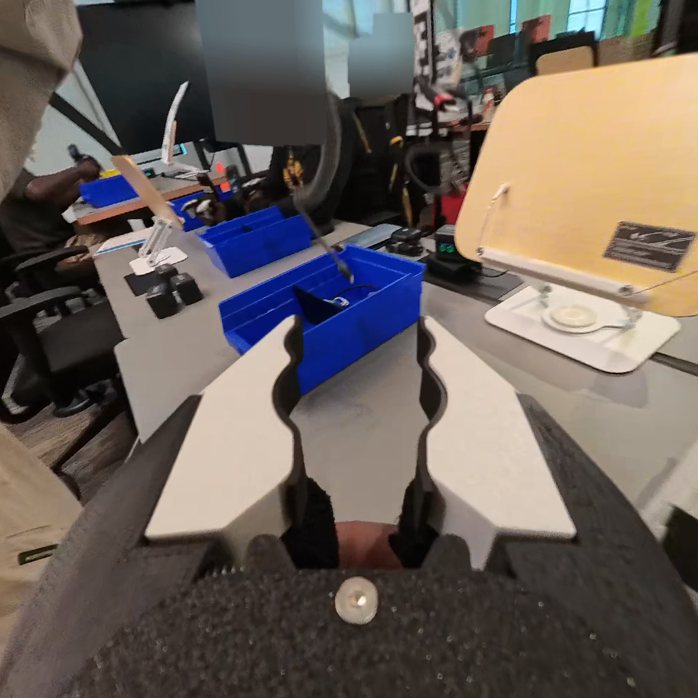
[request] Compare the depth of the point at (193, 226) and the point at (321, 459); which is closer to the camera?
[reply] the point at (321, 459)
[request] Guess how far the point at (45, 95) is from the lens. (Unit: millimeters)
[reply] 305 mm
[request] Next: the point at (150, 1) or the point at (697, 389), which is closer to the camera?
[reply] the point at (697, 389)
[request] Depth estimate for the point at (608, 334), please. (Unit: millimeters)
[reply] 498 mm
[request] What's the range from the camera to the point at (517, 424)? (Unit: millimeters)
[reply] 81 mm
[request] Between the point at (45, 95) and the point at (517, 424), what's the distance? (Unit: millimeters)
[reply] 425 mm
